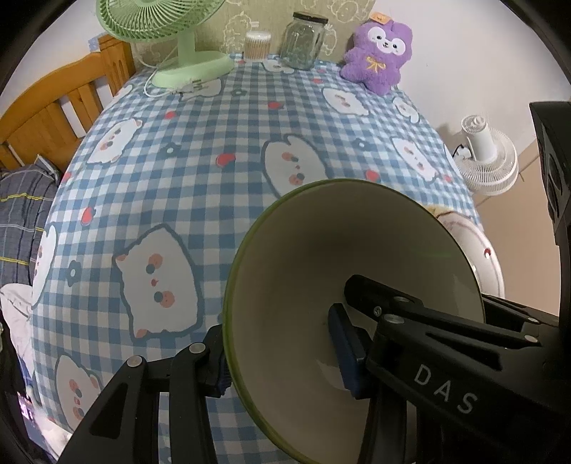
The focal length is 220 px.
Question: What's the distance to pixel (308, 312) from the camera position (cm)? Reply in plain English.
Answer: Relative to the camera, pixel (308, 312) sits at a depth of 11.0 centimeters.

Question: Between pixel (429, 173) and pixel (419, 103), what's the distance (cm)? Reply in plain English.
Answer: As the crow flies, pixel (429, 173) to pixel (419, 103) is 44.2 centimeters.

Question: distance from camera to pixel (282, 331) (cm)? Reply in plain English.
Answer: Pixel (282, 331) sits 10.0 centimeters from the camera.

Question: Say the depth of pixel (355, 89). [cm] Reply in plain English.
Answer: In camera coordinates, pixel (355, 89) has a depth of 34.8 centimeters.

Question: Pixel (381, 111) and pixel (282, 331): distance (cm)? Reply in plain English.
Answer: As the crow flies, pixel (381, 111) to pixel (282, 331) is 43.0 centimeters.

